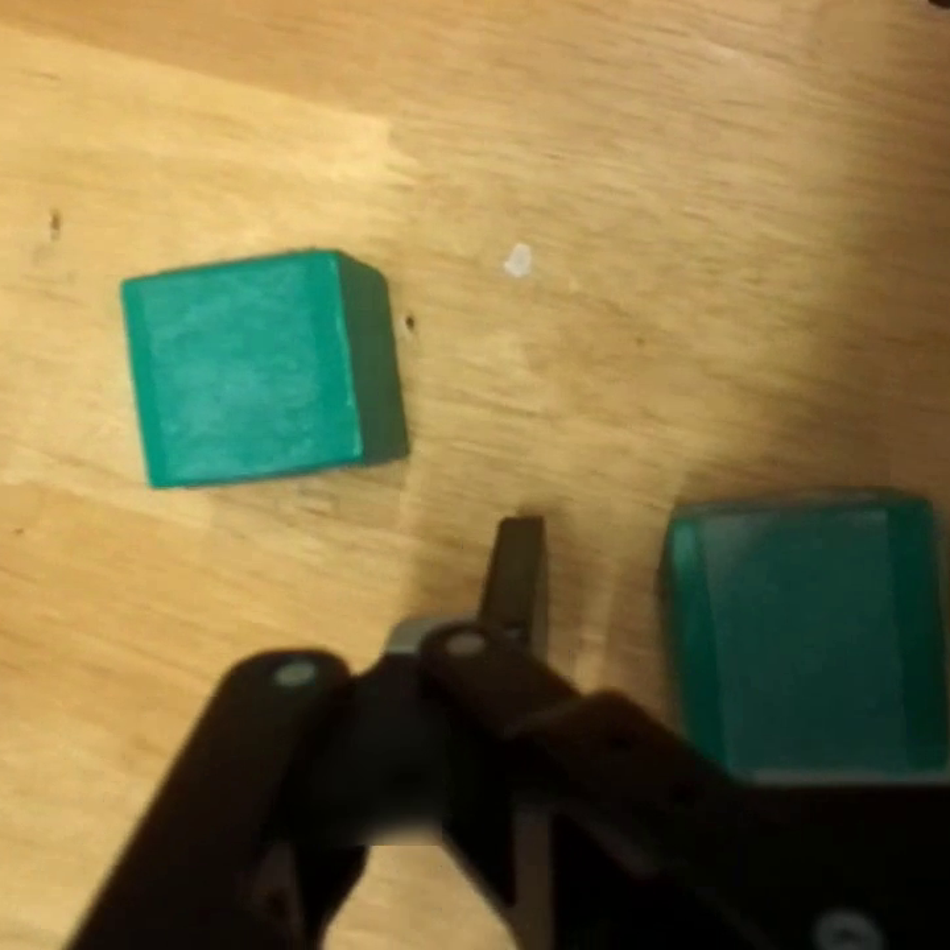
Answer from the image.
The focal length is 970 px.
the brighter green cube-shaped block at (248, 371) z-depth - 14.4 centimeters
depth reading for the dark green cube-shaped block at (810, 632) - 13.5 centimeters
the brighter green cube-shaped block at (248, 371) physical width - 3.9 centimeters
